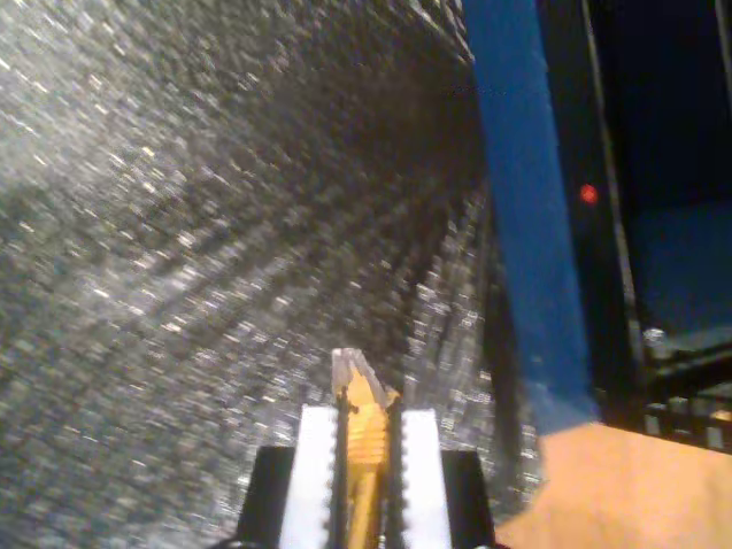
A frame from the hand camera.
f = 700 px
> Which one is more in the foreground, the point at [602, 426] or the point at [110, 248]?
the point at [110, 248]
> the depth at the point at [536, 214]?
40.9 centimetres
> How much distance separates the camera from the point at [579, 404]?
40.8 centimetres
> Which is at less depth: the point at [171, 298] or the point at [684, 342]?
the point at [171, 298]
> Tell me if the point at [22, 164] is nearer to the camera than 50 centimetres.
yes
> Let me check the distance from the point at [536, 214] to the point at [684, 342].
12.0 centimetres
